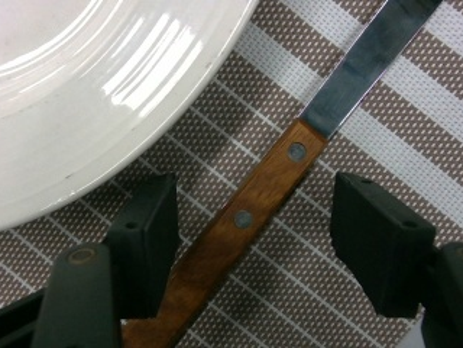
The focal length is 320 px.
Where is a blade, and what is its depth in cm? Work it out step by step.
Pixel: (400, 19)
Endpoints: (352, 45), (384, 70)
Size in pixels = sqrt((384 - 352)**2 + (70 - 45)**2) = 41 px
Real size ~ 1.4 cm
Distance = focal length * real size / size in pixels = 320 * 1.4 / 41 = 10.9 cm
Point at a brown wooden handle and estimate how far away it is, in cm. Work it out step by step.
Pixel: (203, 267)
Endpoints: (207, 228), (240, 255)
Size in pixels = sqrt((240 - 207)**2 + (255 - 228)**2) = 43 px
Real size ~ 1.4 cm
Distance = focal length * real size / size in pixels = 320 * 1.4 / 43 = 10.4 cm
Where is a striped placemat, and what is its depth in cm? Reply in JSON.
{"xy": [437, 137], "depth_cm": 10.9}
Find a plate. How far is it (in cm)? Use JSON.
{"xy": [62, 81], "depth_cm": 9.8}
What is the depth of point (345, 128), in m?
0.110
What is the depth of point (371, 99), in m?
0.109
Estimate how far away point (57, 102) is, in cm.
9.3
